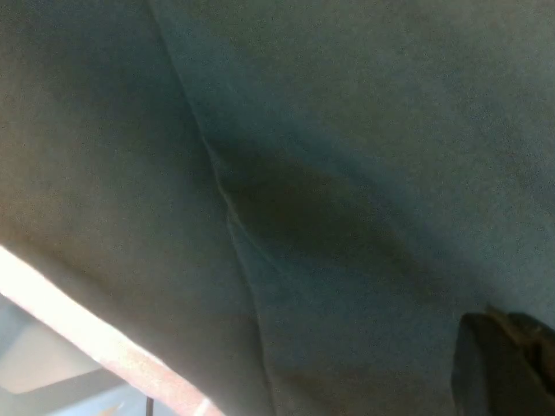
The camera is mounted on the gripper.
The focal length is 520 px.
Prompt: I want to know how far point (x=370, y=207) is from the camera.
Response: 6.8 in

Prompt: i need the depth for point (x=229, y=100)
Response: 7.1 in

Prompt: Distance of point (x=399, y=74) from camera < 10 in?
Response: yes

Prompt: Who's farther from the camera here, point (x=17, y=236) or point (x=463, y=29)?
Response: point (x=17, y=236)

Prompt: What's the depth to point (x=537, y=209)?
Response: 6.3 in

